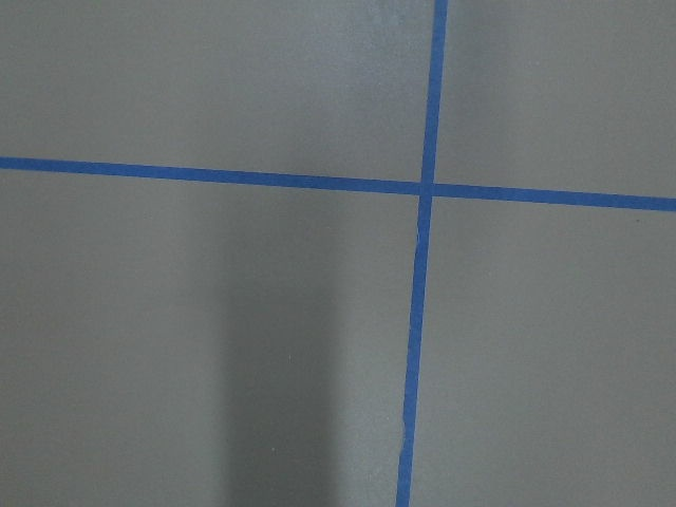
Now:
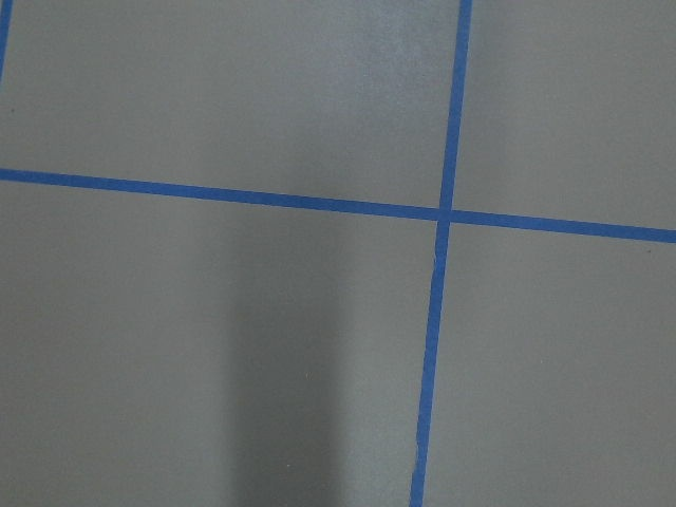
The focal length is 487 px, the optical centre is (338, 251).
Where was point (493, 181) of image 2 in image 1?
[476, 152]
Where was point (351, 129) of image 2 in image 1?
[328, 103]
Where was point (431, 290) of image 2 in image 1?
[414, 267]
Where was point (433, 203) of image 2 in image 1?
[415, 177]
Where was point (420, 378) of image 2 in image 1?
[406, 356]
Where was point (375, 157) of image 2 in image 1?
[354, 132]
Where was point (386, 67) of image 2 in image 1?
[362, 37]
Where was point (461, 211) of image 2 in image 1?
[443, 185]
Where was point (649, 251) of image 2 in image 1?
[638, 220]
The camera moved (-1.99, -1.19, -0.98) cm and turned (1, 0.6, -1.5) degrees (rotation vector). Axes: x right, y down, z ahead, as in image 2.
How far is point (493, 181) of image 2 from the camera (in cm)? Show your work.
In image 1: (476, 152)
Lens distortion: small
Without the rotation = (476, 152) rotated by (-1, -0.6, 1.5) degrees = (472, 165)
Parallax in x = 472 - 493 = -21 px
Pixels from centre = 472 - 338 = 134 px
Depth = (focal length * move right - pixels from centre * move ahead) / parallax = (487 * (-1.99) - 134 * (-0.98)) / (-21) = (-969.13 - (-131.32)) / (-21) = -837.81 / (-21) = 39.9 cm
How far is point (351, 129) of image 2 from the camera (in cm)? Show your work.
In image 1: (328, 103)
Lens distortion: small
Without the rotation = (328, 103) rotated by (-1, -0.6, 1.5) degrees = (327, 112)
Parallax in x = 327 - 351 = -24 px
Pixels from centre = 327 - 338 = -11 px
Depth = (focal length * move right - pixels from centre * move ahead) / parallax = (487 * (-1.99) - (-11) * (-0.98)) / (-24) = (-969.13 - 10.78) / (-24) = -979.91 / (-24) = 40.8 cm
